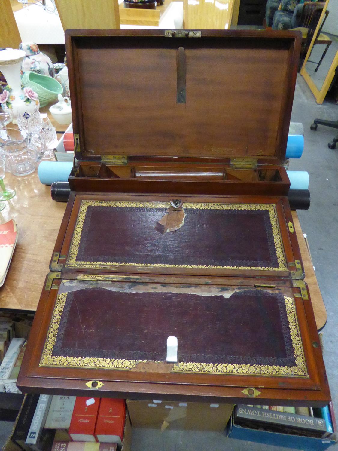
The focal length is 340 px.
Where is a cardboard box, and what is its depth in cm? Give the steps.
Location: (179, 415)
Edge pixels: (129, 413), (229, 417)
Span in the image = √((229 − 129)² + (417 − 413)²) = 100 px
Real span ≈ 21.8 cm
Distance from the camera = focal length × real span / span in the image = 340 × 21.8 / 100 = 74.1 cm
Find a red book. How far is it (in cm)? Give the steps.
Location: (84, 419)
Edge pixels: (80, 441), (88, 397)
Span in the image = √((88 − 80)² + (441 − 397)²) = 45 px
Real span ≈ 8.7 cm
Distance from the camera = focal length × real span / span in the image = 340 × 8.7 / 45 = 65.7 cm
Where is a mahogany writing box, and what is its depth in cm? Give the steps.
Location: (180, 227)
Edge pixels: (174, 397), (182, 32)
Span in the image = √((182 − 174)² + (397 − 32)²) = 365 px
Real span ≈ 66.3 cm
Distance from the camera = focal length × real span / span in the image = 340 × 66.3 / 365 = 61.8 cm
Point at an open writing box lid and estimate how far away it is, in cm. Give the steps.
Location: (202, 324)
Edge pixels: (30, 333), (319, 347)
Span in the image = √((319 − 30)² + (347 − 333)²) = 289 px
Real span ≈ 43.2 cm
Distance from the camera = focal length × real span / span in the image = 340 × 43.2 / 289 = 50.8 cm
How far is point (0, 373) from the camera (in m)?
0.722
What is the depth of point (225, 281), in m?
0.570
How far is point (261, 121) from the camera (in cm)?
71.5
